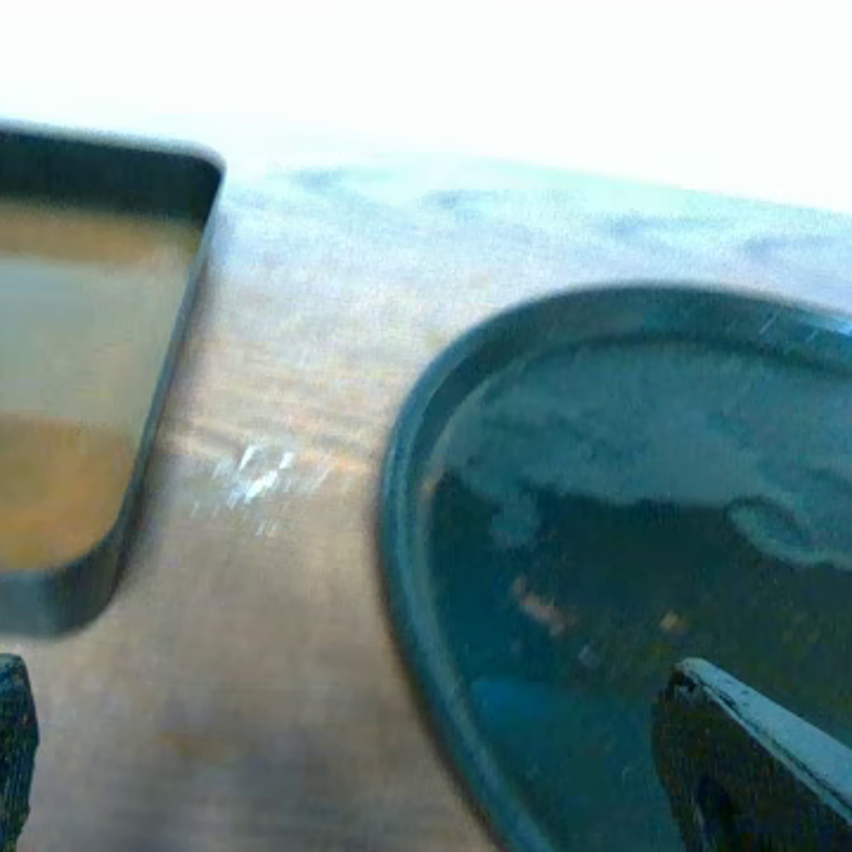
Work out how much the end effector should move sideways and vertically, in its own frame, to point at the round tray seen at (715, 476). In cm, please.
Right 15.1 centimeters, down 8.5 centimeters.
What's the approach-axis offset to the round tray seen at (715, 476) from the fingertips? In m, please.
Approximately 0.204 meters.
